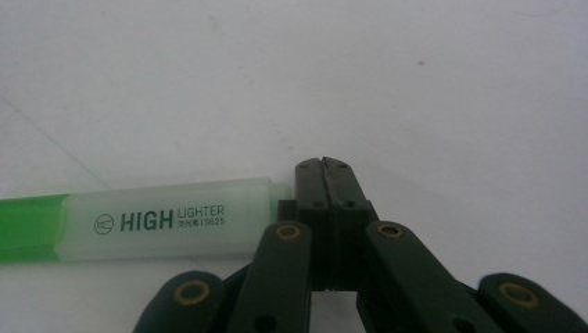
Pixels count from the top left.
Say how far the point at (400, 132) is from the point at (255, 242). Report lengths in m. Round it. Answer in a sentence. In the real scene, the point at (400, 132) and the point at (255, 242) are separated by 0.07 metres, point to point.
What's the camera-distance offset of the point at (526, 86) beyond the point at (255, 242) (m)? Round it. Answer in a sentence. Depth-wise, the point at (526, 86) exceeds the point at (255, 242) by 0.03 metres.
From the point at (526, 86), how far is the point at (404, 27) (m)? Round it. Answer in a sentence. The estimated distance from the point at (404, 27) to the point at (526, 86) is 0.06 metres.
